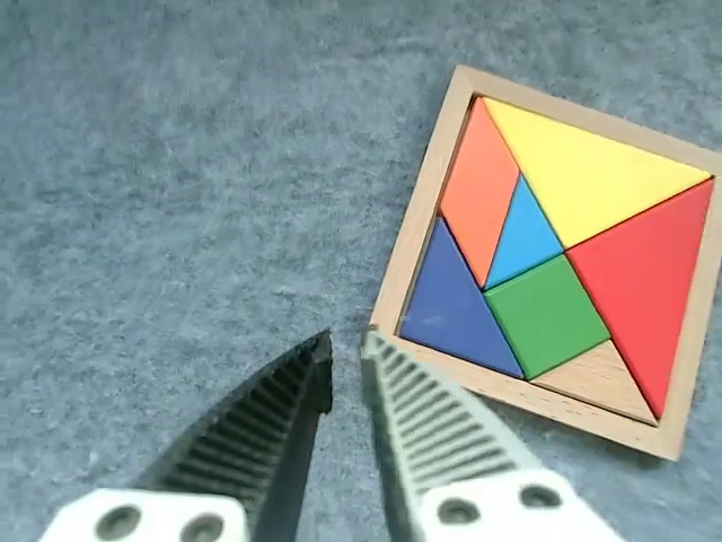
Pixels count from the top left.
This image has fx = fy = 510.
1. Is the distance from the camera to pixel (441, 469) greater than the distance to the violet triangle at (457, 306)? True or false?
false
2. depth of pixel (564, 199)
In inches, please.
The camera is 7.8 inches from pixel (564, 199).
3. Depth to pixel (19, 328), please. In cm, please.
Depth: 19.0 centimeters.
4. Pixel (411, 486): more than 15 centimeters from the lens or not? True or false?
false
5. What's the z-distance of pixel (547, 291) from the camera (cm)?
19.0 centimeters, roughly.
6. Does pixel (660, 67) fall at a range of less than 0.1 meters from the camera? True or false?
false
